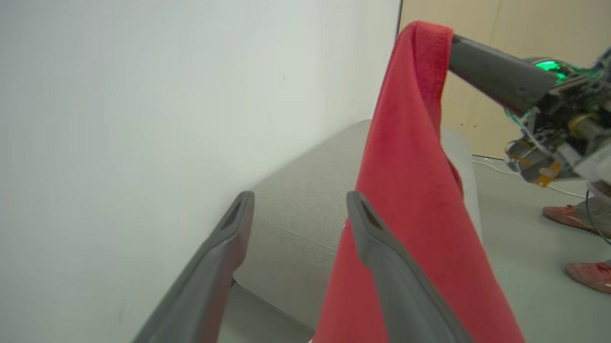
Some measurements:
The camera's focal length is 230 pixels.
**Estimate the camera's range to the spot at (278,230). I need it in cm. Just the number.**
49.6

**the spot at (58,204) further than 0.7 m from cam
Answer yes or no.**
no

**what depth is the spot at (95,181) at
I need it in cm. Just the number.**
37.7

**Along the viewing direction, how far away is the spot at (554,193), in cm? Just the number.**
133.9

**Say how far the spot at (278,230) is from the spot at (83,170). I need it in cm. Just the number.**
35.1

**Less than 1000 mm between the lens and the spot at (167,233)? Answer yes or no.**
yes

